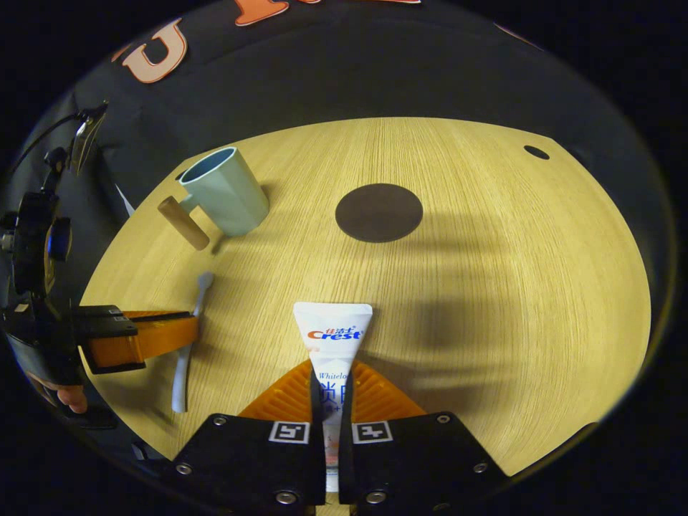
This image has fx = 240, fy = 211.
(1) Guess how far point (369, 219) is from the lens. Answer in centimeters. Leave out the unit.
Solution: 23.4
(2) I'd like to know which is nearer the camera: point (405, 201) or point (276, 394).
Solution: point (276, 394)
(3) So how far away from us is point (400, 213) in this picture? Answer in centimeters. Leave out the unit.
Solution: 23.2
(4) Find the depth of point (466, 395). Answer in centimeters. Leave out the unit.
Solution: 12.3
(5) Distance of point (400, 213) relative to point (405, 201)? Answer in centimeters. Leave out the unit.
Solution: 2.1
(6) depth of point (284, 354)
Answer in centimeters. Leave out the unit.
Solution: 16.8
